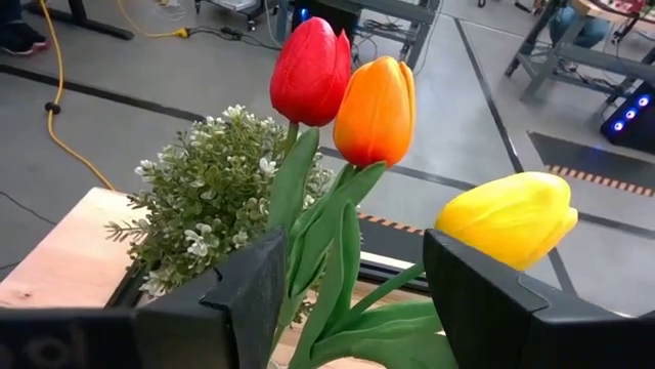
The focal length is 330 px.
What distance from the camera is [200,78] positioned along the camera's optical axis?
2.19 meters

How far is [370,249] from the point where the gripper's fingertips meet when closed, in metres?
1.41

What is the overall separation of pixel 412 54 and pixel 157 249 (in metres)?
2.92

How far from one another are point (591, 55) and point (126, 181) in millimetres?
3414

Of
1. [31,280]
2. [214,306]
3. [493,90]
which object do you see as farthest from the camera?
[493,90]

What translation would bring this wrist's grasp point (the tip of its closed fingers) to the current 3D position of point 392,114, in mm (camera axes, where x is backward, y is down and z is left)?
(-16, -47, -14)

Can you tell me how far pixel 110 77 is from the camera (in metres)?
2.00

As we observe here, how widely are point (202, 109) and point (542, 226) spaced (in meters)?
2.10

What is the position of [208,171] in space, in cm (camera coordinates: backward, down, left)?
(-21.0, -1.0, 7.7)

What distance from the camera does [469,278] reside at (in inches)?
3.07

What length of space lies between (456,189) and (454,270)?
1987mm

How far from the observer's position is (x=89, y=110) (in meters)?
1.77

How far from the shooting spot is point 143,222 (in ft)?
0.79

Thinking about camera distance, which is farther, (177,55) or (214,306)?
(177,55)

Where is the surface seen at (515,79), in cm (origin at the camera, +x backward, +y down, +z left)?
(-328.1, -107.2, -185.2)

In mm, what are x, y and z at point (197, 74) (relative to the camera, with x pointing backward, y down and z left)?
(-2224, -759, 893)

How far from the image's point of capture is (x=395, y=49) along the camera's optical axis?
2.91 m

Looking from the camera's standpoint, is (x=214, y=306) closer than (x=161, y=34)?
Yes

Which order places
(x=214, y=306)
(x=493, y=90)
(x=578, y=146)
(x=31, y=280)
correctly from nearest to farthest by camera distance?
(x=214, y=306), (x=31, y=280), (x=578, y=146), (x=493, y=90)

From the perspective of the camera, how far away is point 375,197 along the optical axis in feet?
5.77

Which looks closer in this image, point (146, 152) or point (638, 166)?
point (146, 152)

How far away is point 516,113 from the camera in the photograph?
109.24 inches

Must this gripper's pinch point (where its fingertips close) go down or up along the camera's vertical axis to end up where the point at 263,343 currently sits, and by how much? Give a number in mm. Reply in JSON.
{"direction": "down", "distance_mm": 20}

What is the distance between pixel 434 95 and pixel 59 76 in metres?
2.55

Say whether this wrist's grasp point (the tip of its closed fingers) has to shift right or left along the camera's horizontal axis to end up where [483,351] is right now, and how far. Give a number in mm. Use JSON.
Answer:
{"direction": "right", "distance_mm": 24}

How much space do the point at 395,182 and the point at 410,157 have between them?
0.930 ft

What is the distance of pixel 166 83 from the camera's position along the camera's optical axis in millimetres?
2078
